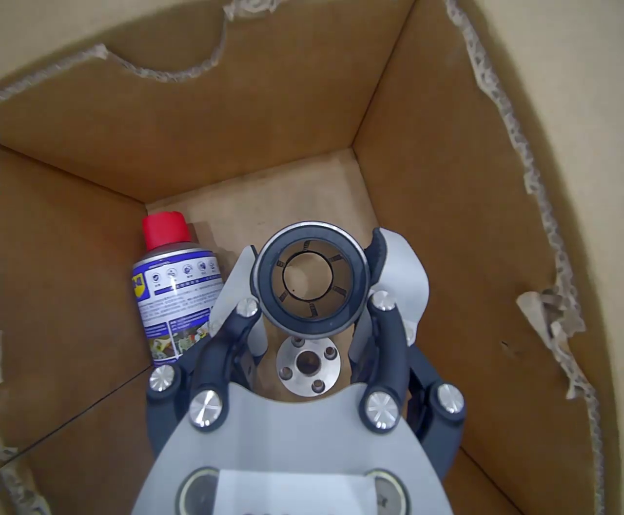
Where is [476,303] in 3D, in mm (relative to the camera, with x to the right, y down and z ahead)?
(98, 30, 125)

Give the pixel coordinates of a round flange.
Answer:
[307, 366]

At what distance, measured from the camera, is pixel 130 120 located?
0.409 feet

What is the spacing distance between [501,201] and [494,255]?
27 millimetres

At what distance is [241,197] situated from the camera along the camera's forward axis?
0.228 metres

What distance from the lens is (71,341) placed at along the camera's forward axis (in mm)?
121

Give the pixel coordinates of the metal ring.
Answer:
[309,285]

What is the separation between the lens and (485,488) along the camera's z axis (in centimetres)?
14.2

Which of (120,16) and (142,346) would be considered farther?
(142,346)

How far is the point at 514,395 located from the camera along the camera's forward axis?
0.368 feet

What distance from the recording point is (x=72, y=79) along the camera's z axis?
0.091 meters

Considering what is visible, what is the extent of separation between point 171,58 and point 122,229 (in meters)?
0.143

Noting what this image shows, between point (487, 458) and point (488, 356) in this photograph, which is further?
point (487, 458)

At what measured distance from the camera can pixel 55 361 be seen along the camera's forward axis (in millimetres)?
109

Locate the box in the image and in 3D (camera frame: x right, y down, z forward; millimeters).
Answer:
[438,195], at (79, -31, 130)

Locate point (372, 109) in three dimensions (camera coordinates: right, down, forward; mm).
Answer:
(53, -105, 170)

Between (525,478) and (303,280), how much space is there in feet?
0.642

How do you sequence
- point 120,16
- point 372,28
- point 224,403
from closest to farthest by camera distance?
point 224,403, point 120,16, point 372,28

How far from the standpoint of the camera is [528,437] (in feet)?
0.349

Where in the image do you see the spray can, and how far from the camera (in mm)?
[175, 293], 161 mm

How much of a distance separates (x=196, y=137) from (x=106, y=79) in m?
0.060
